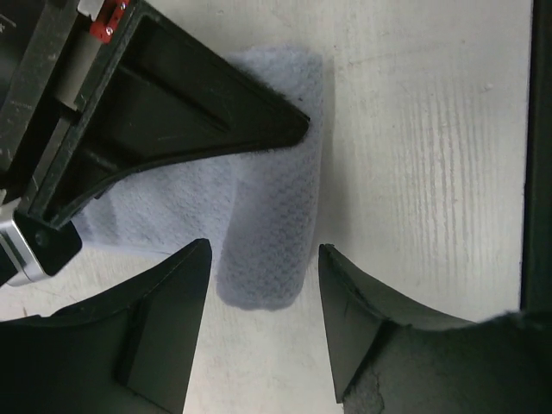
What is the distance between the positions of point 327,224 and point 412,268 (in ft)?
0.175

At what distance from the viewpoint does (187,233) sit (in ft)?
0.703

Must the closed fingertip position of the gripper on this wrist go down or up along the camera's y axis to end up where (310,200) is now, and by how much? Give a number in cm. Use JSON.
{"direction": "up", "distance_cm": 2.2}

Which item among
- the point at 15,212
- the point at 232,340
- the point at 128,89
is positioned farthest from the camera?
the point at 232,340

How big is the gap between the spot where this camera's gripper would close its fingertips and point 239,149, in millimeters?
46

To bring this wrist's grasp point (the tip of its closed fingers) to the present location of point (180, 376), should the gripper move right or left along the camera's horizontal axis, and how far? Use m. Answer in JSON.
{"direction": "left", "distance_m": 0.025}

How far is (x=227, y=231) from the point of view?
7.53 inches

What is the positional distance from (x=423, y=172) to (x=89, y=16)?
0.162 m

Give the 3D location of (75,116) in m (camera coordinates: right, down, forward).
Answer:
(-0.078, -0.037, 0.133)

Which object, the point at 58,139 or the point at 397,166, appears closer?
the point at 58,139

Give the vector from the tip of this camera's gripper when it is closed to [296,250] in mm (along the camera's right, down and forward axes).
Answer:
(16, 3, 25)

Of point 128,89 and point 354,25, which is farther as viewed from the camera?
point 354,25

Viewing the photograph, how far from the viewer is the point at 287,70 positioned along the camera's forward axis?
161mm

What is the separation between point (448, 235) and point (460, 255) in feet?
0.044

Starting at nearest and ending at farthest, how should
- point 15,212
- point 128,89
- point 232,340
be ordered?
point 128,89
point 15,212
point 232,340

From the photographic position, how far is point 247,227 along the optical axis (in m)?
0.179

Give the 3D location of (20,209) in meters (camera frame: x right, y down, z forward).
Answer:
(-0.109, -0.001, 0.144)

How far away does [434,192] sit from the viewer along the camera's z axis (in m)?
0.178

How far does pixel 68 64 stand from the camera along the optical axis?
12.4cm

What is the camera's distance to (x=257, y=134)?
0.152m

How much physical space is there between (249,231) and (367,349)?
4.54 inches

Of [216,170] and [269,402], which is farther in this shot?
[269,402]

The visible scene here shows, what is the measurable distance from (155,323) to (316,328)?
0.144m

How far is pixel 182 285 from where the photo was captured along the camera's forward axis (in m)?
0.109

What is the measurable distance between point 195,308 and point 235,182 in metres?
0.087

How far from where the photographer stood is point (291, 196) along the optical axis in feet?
0.564

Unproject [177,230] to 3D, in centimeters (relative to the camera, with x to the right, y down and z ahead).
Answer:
(-6.2, 1.3, 21.6)
